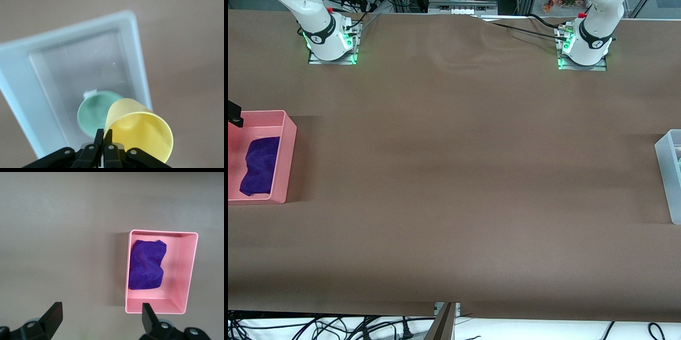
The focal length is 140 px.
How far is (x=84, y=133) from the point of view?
1.244ft

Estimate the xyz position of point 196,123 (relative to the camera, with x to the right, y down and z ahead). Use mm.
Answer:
(249, 113, 403)

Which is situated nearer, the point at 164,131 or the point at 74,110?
the point at 164,131

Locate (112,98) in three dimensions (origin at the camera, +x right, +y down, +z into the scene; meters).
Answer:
(-0.001, 0.033, 0.355)

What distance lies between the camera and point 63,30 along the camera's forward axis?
303 millimetres

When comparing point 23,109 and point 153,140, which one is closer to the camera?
point 153,140

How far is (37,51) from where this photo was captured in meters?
0.309

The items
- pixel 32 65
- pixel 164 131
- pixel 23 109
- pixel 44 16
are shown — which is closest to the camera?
pixel 164 131

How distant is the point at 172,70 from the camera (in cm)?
35.0

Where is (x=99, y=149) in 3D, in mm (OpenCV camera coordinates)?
(-12, 60, 126)

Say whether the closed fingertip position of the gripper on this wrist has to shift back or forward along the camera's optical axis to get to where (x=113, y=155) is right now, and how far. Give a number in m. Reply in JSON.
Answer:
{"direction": "back", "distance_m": 0.060}

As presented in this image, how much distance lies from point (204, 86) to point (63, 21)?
396mm

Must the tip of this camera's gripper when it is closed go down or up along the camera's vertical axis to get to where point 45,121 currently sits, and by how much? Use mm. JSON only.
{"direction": "down", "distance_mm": 34}

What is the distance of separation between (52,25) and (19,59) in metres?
0.110

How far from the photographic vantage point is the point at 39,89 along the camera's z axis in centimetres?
33.3

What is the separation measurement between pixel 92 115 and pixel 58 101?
0.315 ft

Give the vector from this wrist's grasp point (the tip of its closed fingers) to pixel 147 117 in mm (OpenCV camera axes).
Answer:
(63, -13, 47)

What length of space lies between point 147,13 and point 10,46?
31.8 cm

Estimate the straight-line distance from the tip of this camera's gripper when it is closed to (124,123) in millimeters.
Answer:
71

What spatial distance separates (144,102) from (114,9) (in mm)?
240

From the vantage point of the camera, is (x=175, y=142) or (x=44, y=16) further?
(x=175, y=142)

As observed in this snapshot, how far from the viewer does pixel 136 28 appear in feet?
1.031

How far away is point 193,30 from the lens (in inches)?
12.83

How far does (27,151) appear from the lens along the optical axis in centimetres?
38.2

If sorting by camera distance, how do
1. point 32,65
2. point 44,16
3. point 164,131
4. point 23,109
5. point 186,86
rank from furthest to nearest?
point 186,86 → point 23,109 → point 32,65 → point 44,16 → point 164,131

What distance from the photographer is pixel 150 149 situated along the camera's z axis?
0.178 m

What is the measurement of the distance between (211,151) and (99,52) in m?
0.474
